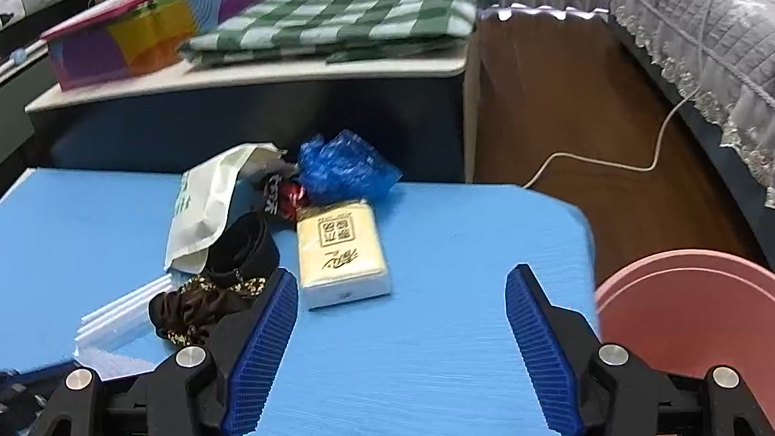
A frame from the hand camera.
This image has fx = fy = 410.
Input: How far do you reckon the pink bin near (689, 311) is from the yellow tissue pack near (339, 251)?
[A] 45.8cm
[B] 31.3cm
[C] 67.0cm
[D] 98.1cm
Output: [B] 31.3cm
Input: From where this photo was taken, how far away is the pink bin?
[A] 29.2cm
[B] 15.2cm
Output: [A] 29.2cm
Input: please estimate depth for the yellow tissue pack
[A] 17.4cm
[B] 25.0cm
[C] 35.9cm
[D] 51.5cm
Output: [B] 25.0cm
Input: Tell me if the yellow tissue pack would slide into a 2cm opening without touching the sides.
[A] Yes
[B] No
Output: [B] No
